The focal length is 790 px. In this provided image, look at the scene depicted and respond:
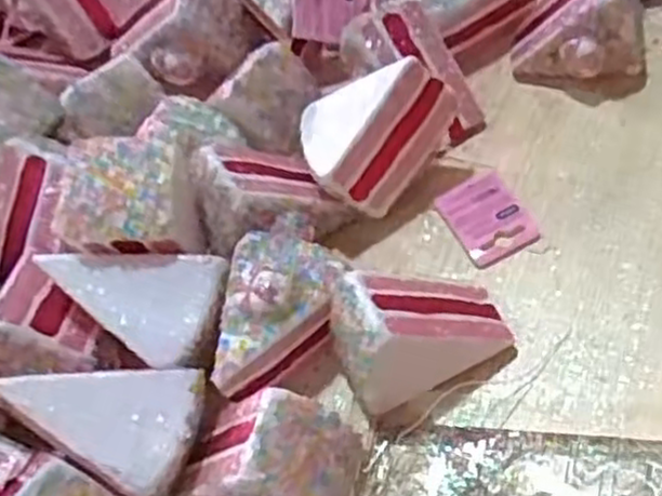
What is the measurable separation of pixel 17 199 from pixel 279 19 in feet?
0.619

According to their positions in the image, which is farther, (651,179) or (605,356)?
(651,179)

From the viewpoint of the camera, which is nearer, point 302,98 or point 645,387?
point 645,387

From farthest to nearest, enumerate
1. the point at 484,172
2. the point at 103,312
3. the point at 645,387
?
1. the point at 484,172
2. the point at 103,312
3. the point at 645,387

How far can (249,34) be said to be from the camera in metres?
0.595

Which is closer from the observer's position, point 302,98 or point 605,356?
point 605,356

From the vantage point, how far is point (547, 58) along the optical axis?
20.40 inches

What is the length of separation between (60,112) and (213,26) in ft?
0.350

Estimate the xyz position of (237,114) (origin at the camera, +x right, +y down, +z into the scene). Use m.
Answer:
(-0.048, -0.077, 0.510)

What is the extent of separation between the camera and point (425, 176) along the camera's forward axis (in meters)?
0.514

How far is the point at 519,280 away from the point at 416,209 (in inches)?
3.46

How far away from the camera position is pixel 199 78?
1.912 ft

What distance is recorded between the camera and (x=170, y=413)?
0.403 metres

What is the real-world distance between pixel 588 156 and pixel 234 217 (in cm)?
21.6

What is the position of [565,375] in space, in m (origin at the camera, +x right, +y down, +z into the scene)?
(0.125, 0.068, 0.408)

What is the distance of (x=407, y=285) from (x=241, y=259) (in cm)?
8.9

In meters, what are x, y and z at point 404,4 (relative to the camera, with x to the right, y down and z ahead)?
(0.049, -0.148, 0.509)

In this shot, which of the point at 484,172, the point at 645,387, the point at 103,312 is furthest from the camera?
the point at 484,172

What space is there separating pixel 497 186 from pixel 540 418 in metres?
0.160

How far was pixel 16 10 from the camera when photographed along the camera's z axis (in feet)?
2.047

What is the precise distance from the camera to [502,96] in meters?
0.535

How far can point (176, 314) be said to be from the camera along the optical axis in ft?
1.420

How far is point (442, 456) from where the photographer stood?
401mm
